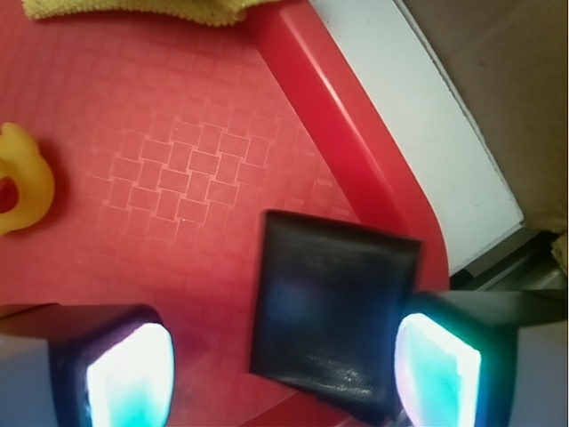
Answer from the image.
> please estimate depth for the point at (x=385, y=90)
Around 11.0 centimeters.
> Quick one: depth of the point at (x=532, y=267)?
Close to 11.3 centimeters.
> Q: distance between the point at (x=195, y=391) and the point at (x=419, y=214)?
About 9.9 centimeters, straight-line.
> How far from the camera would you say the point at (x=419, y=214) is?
9.2 centimeters.
